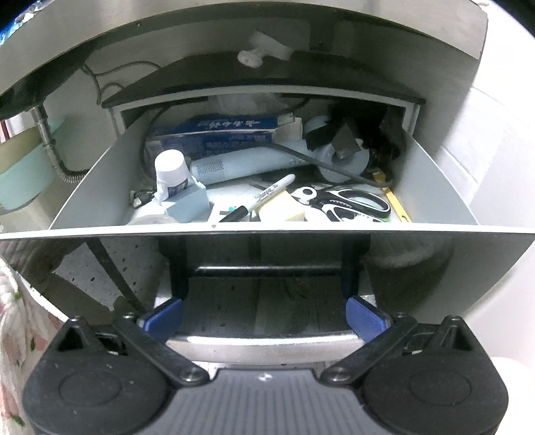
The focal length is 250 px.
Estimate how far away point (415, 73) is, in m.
0.271
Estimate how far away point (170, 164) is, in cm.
23.1
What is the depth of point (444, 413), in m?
0.034
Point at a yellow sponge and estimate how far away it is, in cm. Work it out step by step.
Pixel: (283, 207)
Endpoints: (260, 206), (303, 206)
Apparent size = 303 − 260 = 43 px
Physical size ≈ 5.0 cm
Depth = focal length × physical size ÷ apparent size = 250 × 5.0 ÷ 43 = 29.1 cm
